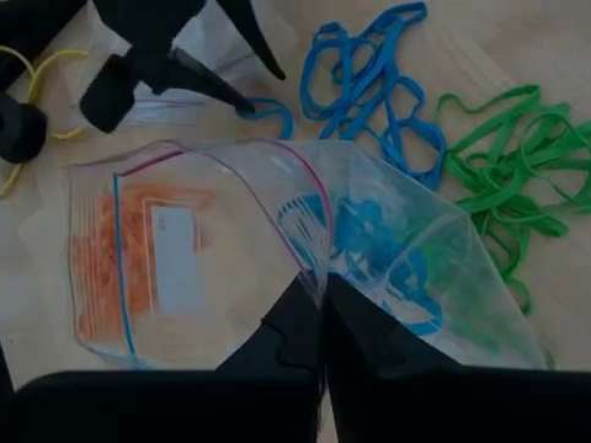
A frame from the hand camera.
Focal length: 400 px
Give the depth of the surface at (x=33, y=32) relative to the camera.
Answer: Close to 16.6 in.
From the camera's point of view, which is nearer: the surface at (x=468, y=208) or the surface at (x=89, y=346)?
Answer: The surface at (x=468, y=208) is nearer the lens.
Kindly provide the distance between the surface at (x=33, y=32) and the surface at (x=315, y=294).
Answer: Around 19.6 in, point to point.
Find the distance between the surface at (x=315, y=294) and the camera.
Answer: I'd say 3.5 in.
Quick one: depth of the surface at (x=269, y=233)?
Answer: Estimated at 12.2 in.
